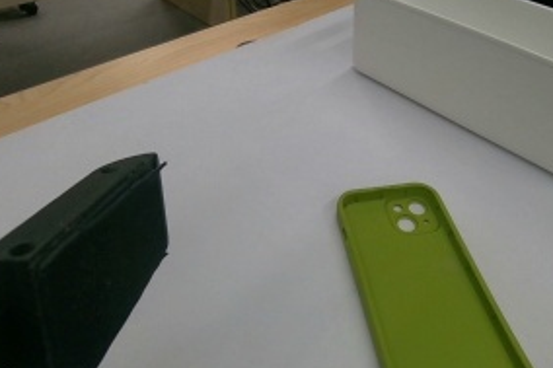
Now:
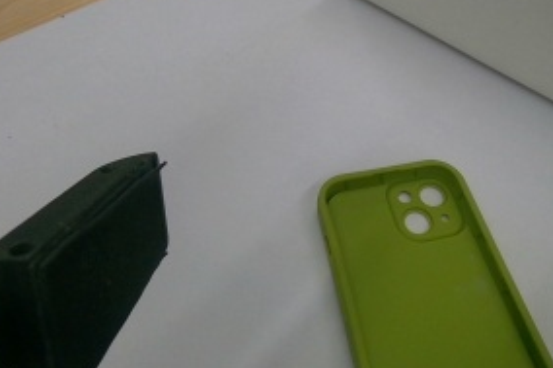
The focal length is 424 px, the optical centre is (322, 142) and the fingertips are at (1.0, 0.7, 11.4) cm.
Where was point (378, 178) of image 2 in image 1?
[379, 194]
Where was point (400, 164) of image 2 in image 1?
[394, 184]
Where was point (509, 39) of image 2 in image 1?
[472, 105]
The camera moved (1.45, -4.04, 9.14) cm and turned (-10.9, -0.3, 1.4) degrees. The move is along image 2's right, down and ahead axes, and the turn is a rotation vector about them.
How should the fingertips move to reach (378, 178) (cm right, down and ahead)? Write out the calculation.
Same point in image 1: (379, 194)
Lens distortion: small
Corrected for the turn = (379, 194) rotated by (10.9, 0.3, -1.4) degrees = (381, 112)
Parallax in y = 112 − 178 = -66 px
Pixels from centre = 112 − 142 = -30 px
Depth = (focal length × move down − pixels from centre × move ahead) / parallax = (424 × (-4.04) − (-30) × 9.14) / (-66) = (-1712.96 − (-274.2)) / (-66) = -1438.76 / (-66) = 21.8 cm
Right of the camera = (x − centre x) × depth / focal length = (378 − 322) × 21.8 / 424 = 2.9 cm
Down from the camera = (y − centre y) × depth / focal length = (178 − 142) × 21.8 / 424 = 1.9 cm
Offset = (right, down, depth) − fingertips = (2.9, 1.9, 21.8) − (1.0, 0.7, 11.4) = (1.9, 1.2, 10.4) cm
Is that point where the fingertips would close? no
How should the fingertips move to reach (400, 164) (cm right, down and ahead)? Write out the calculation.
Same point in image 1: (394, 184)
Lens distortion: small
Corrected for the turn = (394, 184) rotated by (10.9, 0.3, -1.4) degrees = (396, 101)
Parallax in y = 101 − 164 = -63 px
Pixels from centre = 101 − 142 = -41 px
Depth = (focal length × move down − pixels from centre × move ahead) / parallax = (424 × (-4.04) − (-41) × 9.14) / (-63) = (-1712.96 − (-374.74)) / (-63) = -1338.22 / (-63) = 21.2 cm
Right of the camera = (x − centre x) × depth / focal length = (400 − 322) × 21.2 / 424 = 3.9 cm
Down from the camera = (y − centre y) × depth / focal length = (164 − 142) × 21.2 / 424 = 1.1 cm
Offset = (right, down, depth) − fingertips = (3.9, 1.1, 21.2) − (1.0, 0.7, 11.4) = (2.9, 0.4, 9.8) cm
Is that point where the fingertips would close? no
